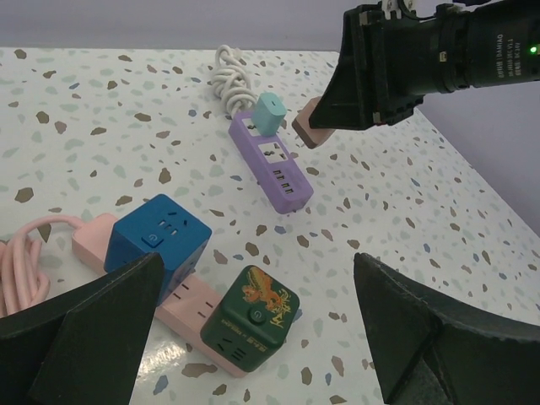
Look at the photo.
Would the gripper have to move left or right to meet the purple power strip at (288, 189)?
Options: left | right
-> right
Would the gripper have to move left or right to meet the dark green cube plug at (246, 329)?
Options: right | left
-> left
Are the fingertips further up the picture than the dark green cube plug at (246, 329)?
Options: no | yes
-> yes
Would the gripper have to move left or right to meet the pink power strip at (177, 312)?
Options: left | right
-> left
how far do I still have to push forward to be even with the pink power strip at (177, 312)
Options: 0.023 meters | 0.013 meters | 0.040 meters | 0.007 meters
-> 0.040 meters
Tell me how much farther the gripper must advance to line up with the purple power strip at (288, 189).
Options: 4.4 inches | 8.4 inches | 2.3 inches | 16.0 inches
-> 8.4 inches
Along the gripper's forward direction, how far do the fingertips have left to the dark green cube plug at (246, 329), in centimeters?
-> 1.2 centimeters.
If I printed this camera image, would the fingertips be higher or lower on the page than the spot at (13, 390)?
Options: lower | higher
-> higher
